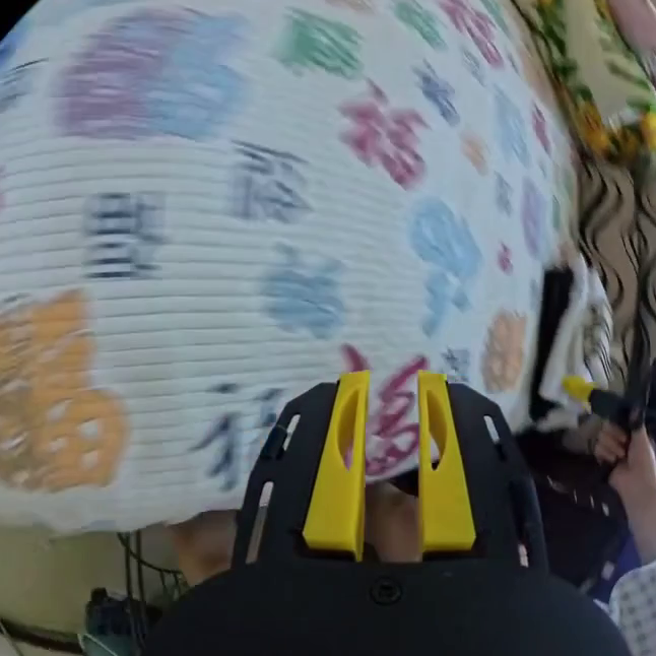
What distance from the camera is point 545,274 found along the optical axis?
450mm

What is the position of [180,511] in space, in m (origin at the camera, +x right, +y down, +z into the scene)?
(-0.111, 0.119, 0.162)

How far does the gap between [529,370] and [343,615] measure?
0.543 meters

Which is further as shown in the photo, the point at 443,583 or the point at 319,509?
the point at 319,509

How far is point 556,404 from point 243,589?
0.616 meters

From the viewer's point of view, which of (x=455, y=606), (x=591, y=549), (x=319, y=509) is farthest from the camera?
(x=591, y=549)

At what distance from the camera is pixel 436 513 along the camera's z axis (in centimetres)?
5.7

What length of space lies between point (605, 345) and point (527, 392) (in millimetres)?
217

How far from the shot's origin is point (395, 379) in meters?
0.256

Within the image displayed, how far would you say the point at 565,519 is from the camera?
379mm

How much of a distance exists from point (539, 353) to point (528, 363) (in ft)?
0.143

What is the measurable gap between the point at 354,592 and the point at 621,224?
39.48 inches

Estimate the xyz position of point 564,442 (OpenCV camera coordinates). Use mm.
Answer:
(612, 291, 532)

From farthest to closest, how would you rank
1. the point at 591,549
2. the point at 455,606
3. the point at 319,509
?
the point at 591,549, the point at 319,509, the point at 455,606

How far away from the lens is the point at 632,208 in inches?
18.48

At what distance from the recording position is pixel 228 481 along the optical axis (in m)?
0.176

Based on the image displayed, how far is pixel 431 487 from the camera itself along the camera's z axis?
6.4 centimetres

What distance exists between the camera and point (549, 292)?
1.431ft

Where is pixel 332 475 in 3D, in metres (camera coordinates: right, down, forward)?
(0.000, 0.041, 0.074)

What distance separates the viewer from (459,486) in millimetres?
62

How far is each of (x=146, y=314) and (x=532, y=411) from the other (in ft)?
2.051

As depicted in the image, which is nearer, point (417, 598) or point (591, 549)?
point (417, 598)
